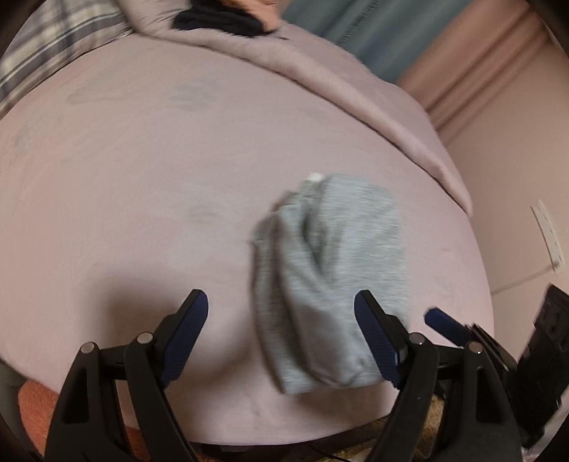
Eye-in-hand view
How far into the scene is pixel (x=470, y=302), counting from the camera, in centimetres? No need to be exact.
42 centimetres.

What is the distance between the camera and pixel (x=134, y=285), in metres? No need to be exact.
0.16 metres.

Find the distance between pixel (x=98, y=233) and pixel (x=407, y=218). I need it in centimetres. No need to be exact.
50 centimetres.

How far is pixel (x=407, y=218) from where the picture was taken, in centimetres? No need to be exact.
42 centimetres.

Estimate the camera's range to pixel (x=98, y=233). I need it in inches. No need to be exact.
6 inches.

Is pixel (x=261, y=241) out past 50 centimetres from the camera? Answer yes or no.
No.

